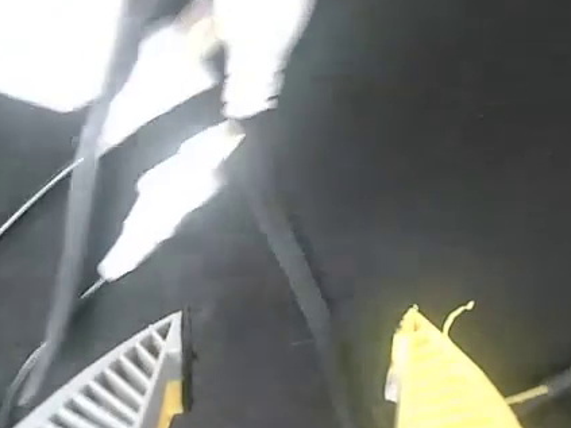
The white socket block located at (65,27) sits 16.4 cm from the camera.
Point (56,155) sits 17.1 cm from the camera.
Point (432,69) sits 16.6 cm from the camera.
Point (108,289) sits 17.9 cm from the camera.
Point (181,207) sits 17.3 cm from the camera.
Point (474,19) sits 16.4 cm from the camera.
